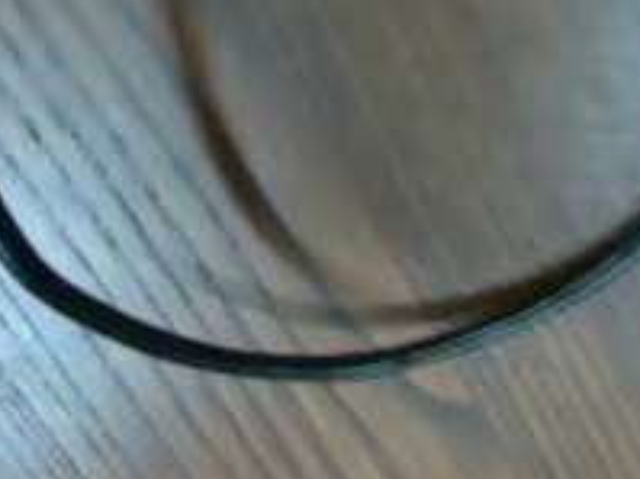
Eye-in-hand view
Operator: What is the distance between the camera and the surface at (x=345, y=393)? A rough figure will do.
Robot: Close to 8in.
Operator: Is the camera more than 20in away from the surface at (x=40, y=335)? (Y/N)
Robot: N.
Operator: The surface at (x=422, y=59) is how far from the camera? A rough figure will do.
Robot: Around 7in.
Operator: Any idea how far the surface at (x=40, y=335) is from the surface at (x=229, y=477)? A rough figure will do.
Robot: Looks like 2in.
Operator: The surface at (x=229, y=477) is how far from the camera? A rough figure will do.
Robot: Looks like 8in.
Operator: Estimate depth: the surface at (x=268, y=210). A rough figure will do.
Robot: 7in.
